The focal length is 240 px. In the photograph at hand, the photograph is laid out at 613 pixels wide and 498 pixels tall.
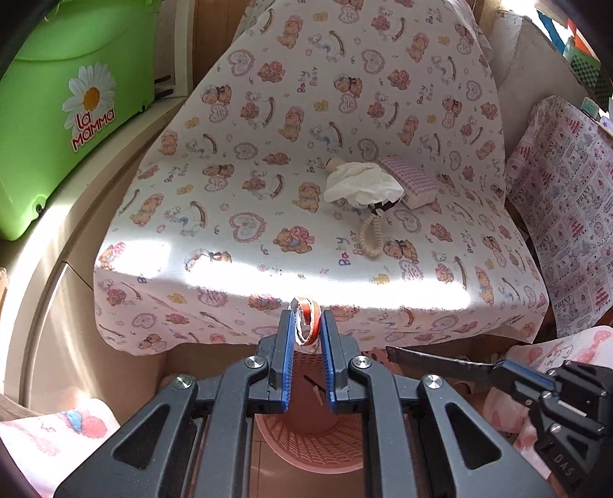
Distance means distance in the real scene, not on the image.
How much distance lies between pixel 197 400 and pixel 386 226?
21.7cm

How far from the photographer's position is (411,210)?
252 millimetres

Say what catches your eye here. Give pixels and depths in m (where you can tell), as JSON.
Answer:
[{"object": "beige coiled hair tie", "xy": [371, 237]}, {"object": "bear-print cloth", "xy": [268, 153], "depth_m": 0.278}, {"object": "crumpled white tissue", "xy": [362, 183], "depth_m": 0.204}, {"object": "pink-checked sponge", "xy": [411, 185], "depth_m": 0.236}, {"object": "pink mesh trash basket", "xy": [310, 440]}, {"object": "crumpled red-and-white wrapper", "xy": [307, 319]}]

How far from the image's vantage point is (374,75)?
230 millimetres

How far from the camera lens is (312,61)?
0.219 meters

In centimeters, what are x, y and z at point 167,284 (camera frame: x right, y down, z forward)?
(-10.6, 2.2, 16.0)

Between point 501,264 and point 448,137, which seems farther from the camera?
point 448,137

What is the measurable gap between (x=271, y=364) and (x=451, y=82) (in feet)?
1.289

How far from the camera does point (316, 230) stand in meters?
0.209

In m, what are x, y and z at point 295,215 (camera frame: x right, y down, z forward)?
(-0.008, -0.038, 0.218)

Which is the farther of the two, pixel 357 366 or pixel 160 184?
pixel 160 184

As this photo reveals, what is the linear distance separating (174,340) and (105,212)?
20.8 cm

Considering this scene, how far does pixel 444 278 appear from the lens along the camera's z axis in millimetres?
197

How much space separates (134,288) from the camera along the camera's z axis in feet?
0.552

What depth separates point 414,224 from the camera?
0.238 metres

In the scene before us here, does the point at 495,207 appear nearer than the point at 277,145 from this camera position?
No

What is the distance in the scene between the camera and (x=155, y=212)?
195 millimetres

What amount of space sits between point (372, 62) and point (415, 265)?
0.258 m
